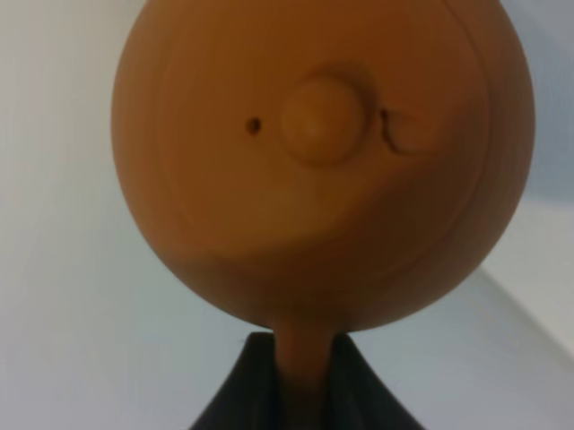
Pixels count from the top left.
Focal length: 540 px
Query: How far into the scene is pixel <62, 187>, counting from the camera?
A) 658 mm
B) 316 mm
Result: B
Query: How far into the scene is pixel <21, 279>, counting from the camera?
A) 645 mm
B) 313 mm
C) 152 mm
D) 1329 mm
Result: B
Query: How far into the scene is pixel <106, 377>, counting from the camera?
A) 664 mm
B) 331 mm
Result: B
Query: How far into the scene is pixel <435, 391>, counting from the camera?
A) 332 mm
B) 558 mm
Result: A
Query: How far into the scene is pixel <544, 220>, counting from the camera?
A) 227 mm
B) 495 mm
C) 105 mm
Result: A
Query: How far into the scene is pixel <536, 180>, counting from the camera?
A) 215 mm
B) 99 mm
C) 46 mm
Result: A
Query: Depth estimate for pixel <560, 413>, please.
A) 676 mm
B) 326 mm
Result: B
